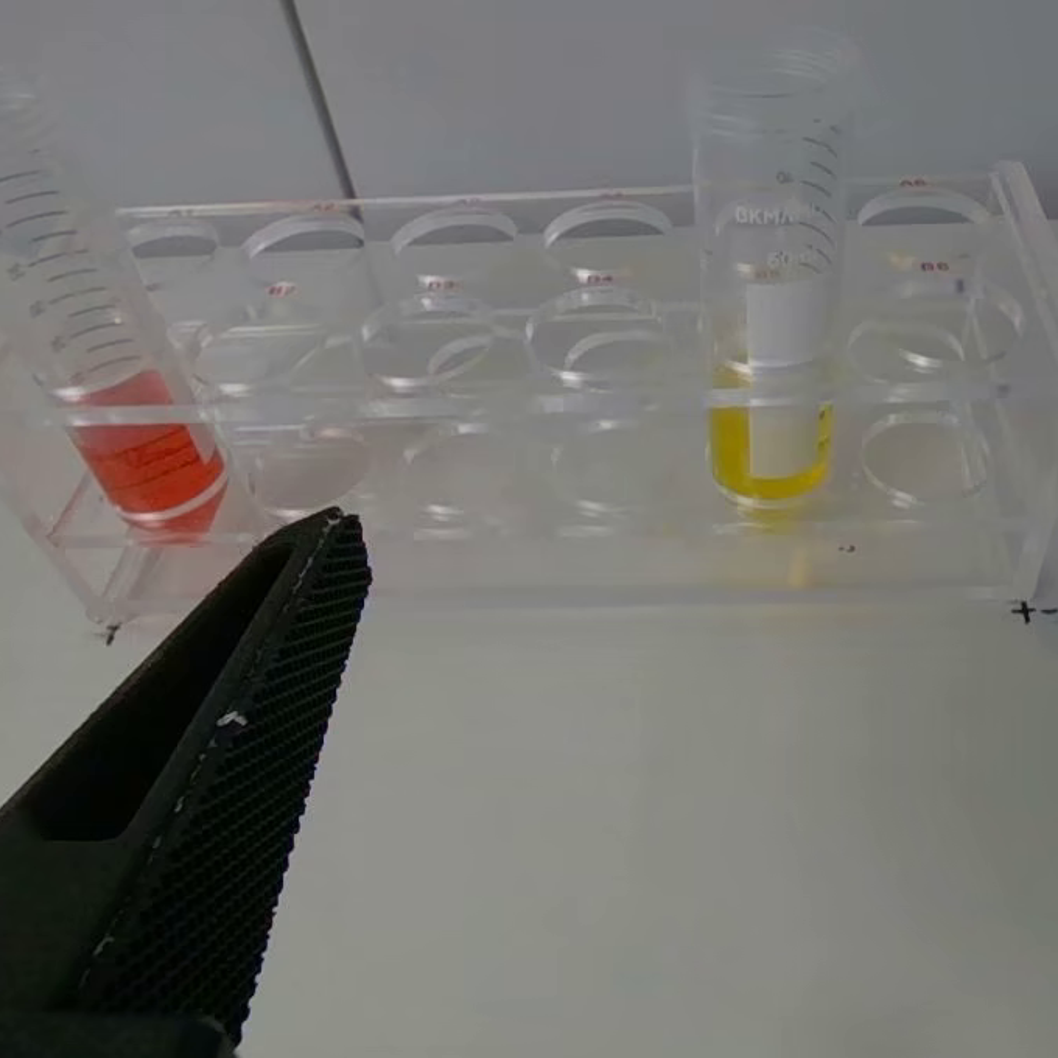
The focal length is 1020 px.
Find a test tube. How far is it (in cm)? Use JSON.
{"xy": [797, 106], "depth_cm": 16.3}
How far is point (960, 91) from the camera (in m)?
0.34
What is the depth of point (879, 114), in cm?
34.7
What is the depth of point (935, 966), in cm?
19.2
